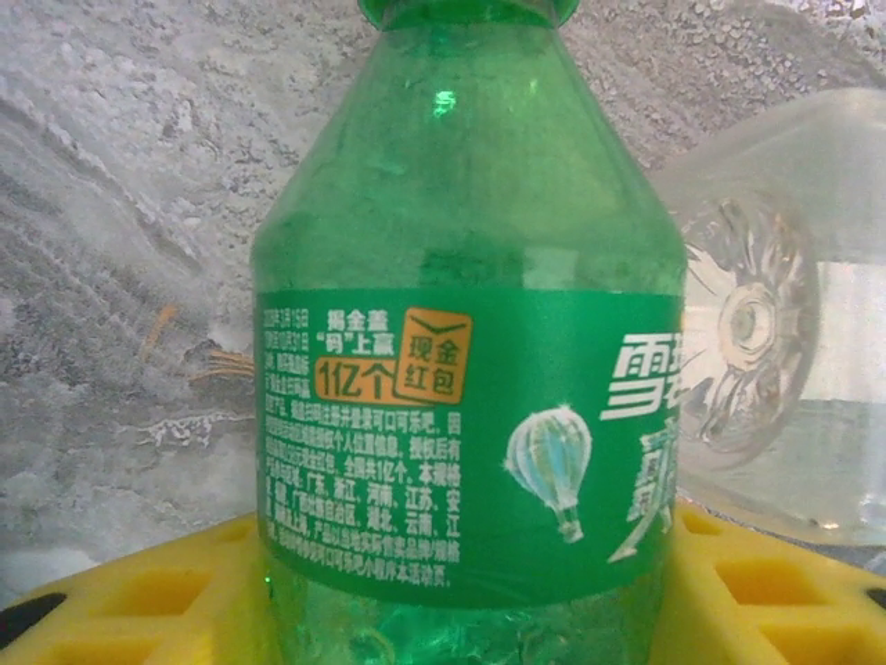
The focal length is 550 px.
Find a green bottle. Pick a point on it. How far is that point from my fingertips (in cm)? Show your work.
Where the fingertips would meet: at (457, 537), depth ~ 9.3 cm
Green bottle: at (468, 256), depth ~ 5.2 cm
Ahead = object depth - fingertip depth = 5.2 - 9.3 = -4.1 cm
Right of the fingertips ~ 0.0 cm
Down from the fingertips ~ -4.2 cm
Total distance = sqrt(ahead**2 + right**2 + down**2) = sqrt((-4.1)**2 + 0.0**2 + (-4.2)**2) = 5.9 cm
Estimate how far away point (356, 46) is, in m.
0.111
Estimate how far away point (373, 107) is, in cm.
6.4
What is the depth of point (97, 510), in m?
0.108
